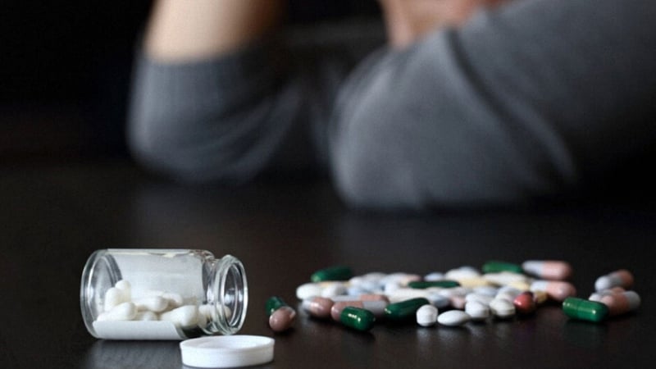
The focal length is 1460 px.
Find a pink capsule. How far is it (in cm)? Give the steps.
Pixel: (548, 269)
Edges: (521, 266), (571, 271)
Size in pixels = sqrt((571 - 521)^2 + (271 - 266)^2) = 50 px
Real size ≈ 2.2 cm
Distance = focal length * real size / size in pixels = 1460 * 2.2 / 50 = 64.2 cm
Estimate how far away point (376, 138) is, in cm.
88.9
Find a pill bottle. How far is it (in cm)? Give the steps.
Pixel: (161, 294)
Edges: (79, 294), (247, 294)
Size in pixels = 247 - 79 = 168 px
Real size ≈ 6.2 cm
Distance = focal length * real size / size in pixels = 1460 * 6.2 / 168 = 53.9 cm
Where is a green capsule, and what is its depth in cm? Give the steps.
Pixel: (433, 284)
Edges: (407, 284), (459, 284)
Size in pixels = 459 - 407 = 52 px
Real size ≈ 2.1 cm
Distance = focal length * real size / size in pixels = 1460 * 2.1 / 52 = 59.0 cm
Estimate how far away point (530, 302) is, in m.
0.58
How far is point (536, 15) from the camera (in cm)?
86.0
